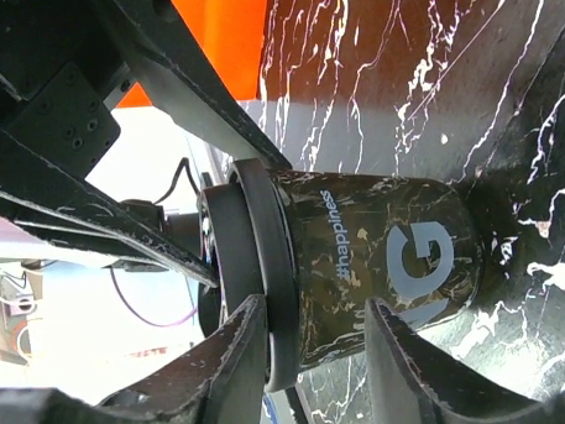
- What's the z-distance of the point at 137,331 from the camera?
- 103.2 cm
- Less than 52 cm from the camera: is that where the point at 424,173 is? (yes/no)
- yes
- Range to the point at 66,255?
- 56.7 cm
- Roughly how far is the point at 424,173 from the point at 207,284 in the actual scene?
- 11.7 cm
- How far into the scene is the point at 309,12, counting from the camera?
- 34.8 cm
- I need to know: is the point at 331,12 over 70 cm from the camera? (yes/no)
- no
